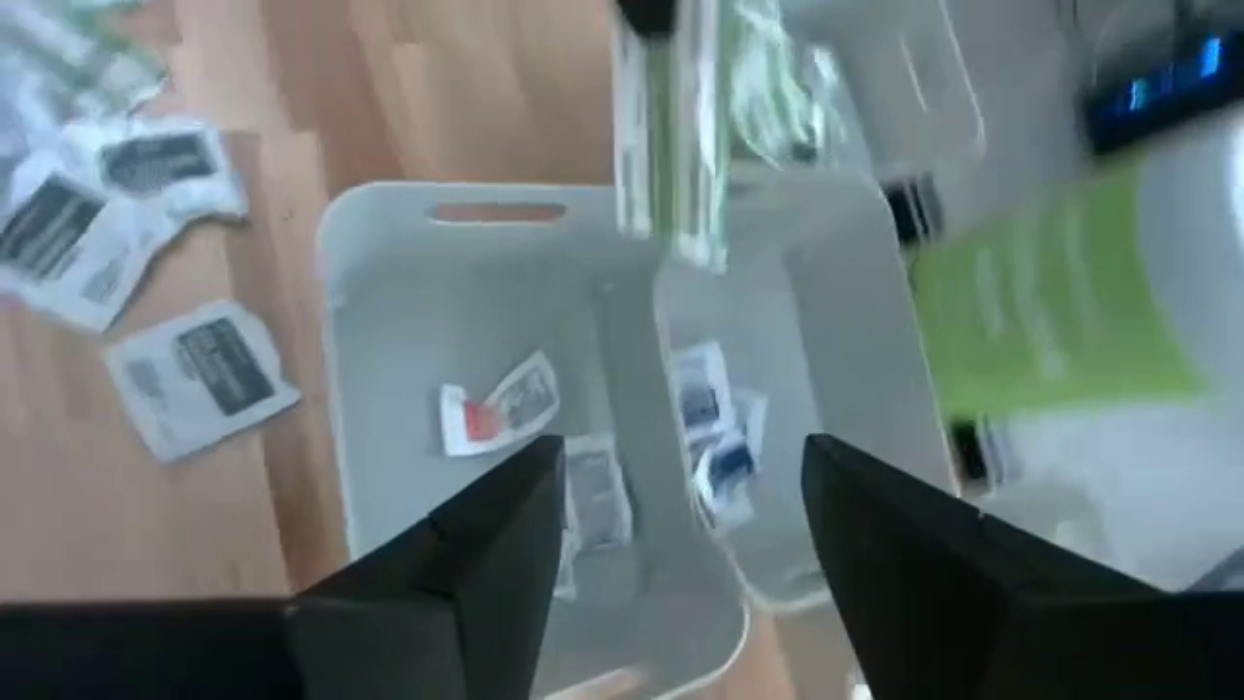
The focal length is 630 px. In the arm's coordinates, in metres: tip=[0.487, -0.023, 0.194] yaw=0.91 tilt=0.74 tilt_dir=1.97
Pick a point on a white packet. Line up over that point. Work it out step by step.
White packet: at (197, 368)
Spot straight below the gripper: (478, 497)
Gap right in the image ≈ -0.114 m
Gap up in the image ≈ 0.047 m
Image right, in the arm's axes = (cos(yaw), sin(yaw)) = (cos(0.91), sin(0.91)) = (0.614, 0.790)
Image up, in the arm's axes = (-sin(yaw), cos(yaw)) = (-0.790, 0.614)
Move = gap right × image right + gap up × image up = -0.114 × (0.614, 0.790) + 0.047 × (-0.790, 0.614) = (-0.107, -0.061) m
Target = tip + move = (0.487, -0.023) + (-0.107, -0.061) = (0.380, -0.084) m
Distance to move = √((-0.107)² + (-0.061)²) = 0.123 m
Lined up before the move (within 0.02 m)? 0.123 ≥ 0.02, so no
